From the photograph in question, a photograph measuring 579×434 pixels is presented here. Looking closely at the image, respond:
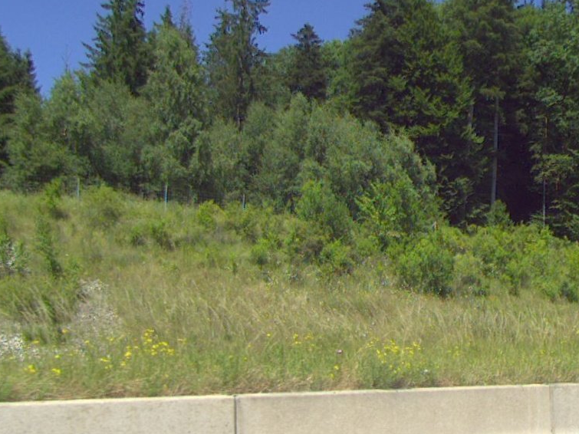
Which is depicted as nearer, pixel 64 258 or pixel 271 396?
pixel 271 396

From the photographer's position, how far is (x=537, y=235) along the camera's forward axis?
5265cm

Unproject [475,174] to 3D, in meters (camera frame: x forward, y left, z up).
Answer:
(71.27, -17.61, 3.85)

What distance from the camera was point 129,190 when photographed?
4886cm

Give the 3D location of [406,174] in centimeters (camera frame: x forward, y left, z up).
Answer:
(5536, -861, 295)

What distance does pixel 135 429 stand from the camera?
5648 mm

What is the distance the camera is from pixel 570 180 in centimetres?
7061

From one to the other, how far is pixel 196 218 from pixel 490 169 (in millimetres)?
39376

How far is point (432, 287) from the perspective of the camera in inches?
1669

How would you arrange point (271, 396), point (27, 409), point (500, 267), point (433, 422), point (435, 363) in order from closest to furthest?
point (27, 409) → point (271, 396) → point (433, 422) → point (435, 363) → point (500, 267)

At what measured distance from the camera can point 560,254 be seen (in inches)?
2180

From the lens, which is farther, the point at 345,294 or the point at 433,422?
the point at 345,294

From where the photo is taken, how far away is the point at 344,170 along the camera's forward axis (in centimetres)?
5367

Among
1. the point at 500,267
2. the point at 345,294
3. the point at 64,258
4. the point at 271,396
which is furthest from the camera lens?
the point at 500,267

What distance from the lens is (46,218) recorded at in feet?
110

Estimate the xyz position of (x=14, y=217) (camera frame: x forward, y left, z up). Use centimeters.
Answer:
(3802, 1332, -11)

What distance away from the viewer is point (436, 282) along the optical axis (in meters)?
42.2

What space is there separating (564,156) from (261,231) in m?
37.2

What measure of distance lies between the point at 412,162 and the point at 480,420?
51.0 m

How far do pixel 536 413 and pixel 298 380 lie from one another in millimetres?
2616

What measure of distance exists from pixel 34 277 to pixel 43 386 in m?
26.3

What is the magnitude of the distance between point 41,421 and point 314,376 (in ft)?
7.80

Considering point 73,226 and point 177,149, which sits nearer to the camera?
point 73,226
